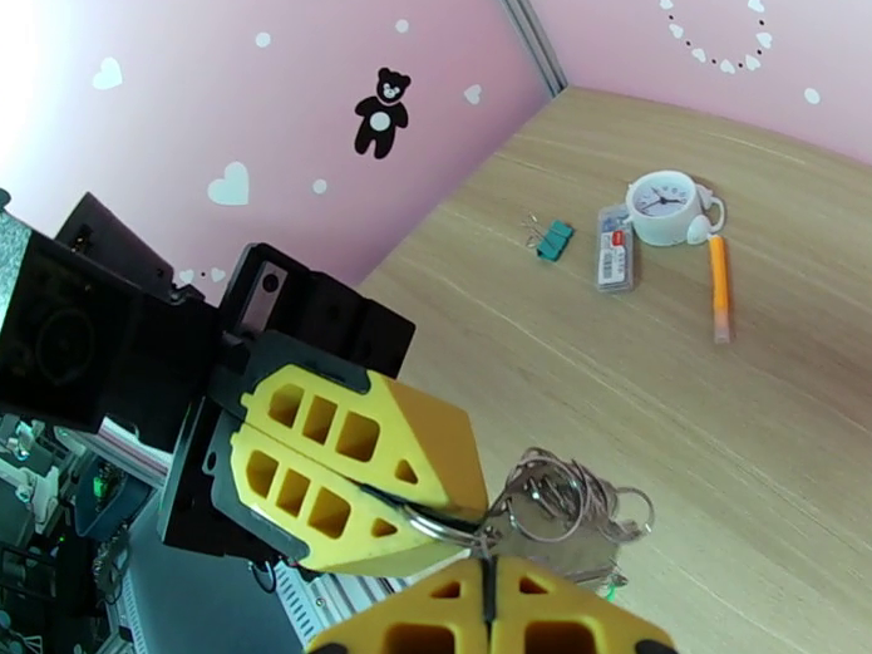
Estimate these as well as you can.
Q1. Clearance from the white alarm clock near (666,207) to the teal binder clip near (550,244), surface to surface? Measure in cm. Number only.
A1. 8.7

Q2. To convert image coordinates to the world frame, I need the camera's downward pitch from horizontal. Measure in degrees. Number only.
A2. 41

